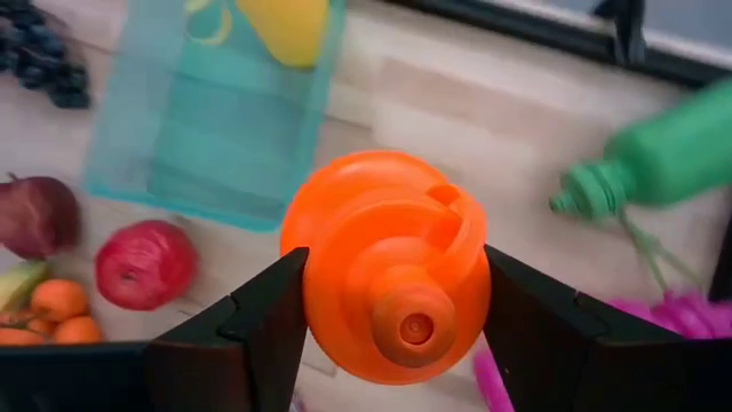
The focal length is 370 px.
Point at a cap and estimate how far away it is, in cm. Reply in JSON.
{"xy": [323, 260], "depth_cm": 8.9}
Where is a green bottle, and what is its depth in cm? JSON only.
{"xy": [658, 155], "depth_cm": 27.3}
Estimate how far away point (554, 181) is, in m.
0.345
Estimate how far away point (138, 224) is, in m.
0.321
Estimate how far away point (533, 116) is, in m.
0.352
